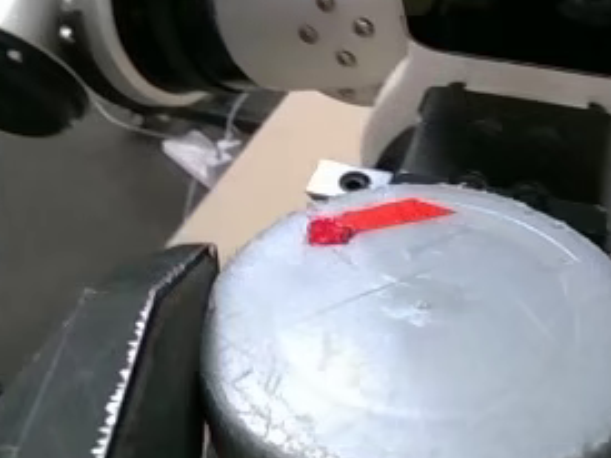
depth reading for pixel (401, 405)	0.08 m.
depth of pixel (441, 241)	0.10 m.
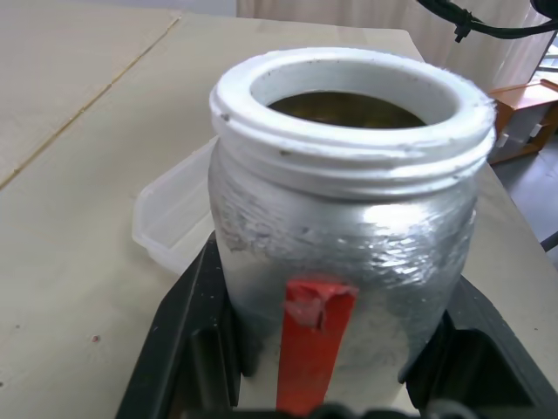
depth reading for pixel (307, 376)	0.06 m.
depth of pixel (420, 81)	0.06 m.
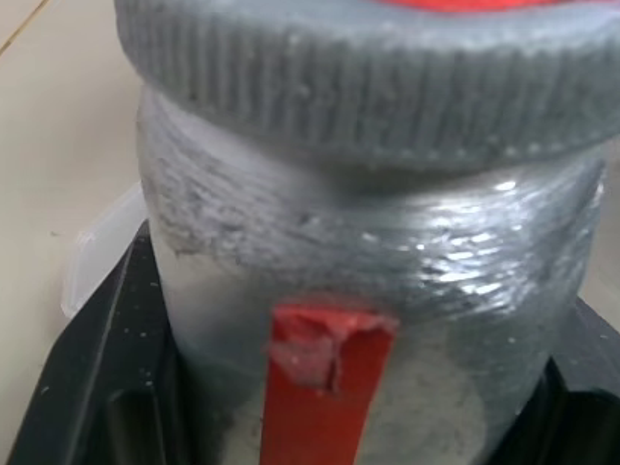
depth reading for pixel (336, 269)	0.05 m.
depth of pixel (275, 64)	0.05 m.
